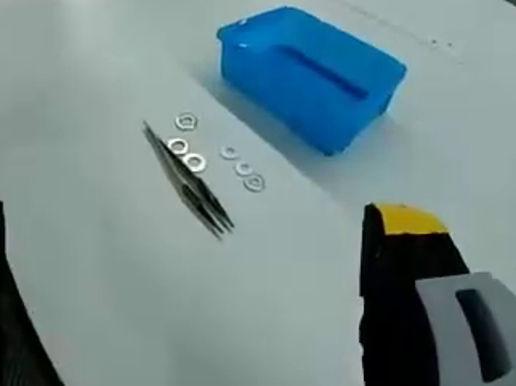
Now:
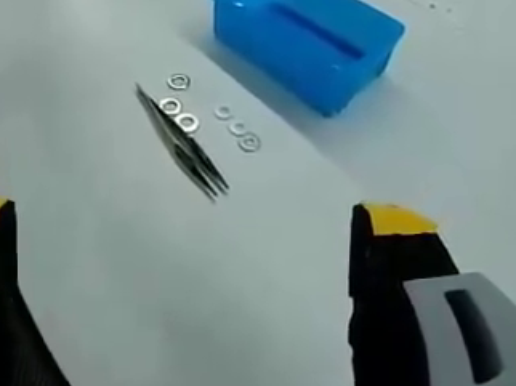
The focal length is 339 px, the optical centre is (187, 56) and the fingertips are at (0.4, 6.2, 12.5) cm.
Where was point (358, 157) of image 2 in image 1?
[360, 195]
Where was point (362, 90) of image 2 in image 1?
[365, 129]
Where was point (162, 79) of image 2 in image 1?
[170, 119]
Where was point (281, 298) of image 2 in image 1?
[284, 331]
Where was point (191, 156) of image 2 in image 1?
[199, 196]
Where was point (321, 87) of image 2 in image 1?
[324, 127]
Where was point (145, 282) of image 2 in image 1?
[152, 315]
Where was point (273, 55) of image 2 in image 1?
[278, 96]
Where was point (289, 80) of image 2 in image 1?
[293, 121]
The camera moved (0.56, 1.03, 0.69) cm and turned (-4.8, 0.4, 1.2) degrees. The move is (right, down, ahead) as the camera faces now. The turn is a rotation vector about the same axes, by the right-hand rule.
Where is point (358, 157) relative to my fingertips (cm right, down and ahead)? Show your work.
Same point in image 1: (360, 195)
Lens distortion: too large to triangulate
Depth ~ 22.7 cm
Right of the camera ~ 13.0 cm
Down from the camera ~ 7.8 cm
From the fingertips = (right, down, depth) - fingertips = (13.0, 7.8, 22.7) - (0.4, 6.2, 12.5) = (12.6, 1.6, 10.2) cm
Between the fingers? no
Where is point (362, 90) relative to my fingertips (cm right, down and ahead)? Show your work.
Same point in image 1: (365, 129)
Lens distortion: too large to triangulate
Depth ~ 28.6 cm
Right of the camera ~ 16.4 cm
Down from the camera ~ 3.2 cm
From the fingertips = (right, down, depth) - fingertips = (16.4, 3.2, 28.6) - (0.4, 6.2, 12.5) = (16.0, -3.0, 16.1) cm
Between the fingers? no
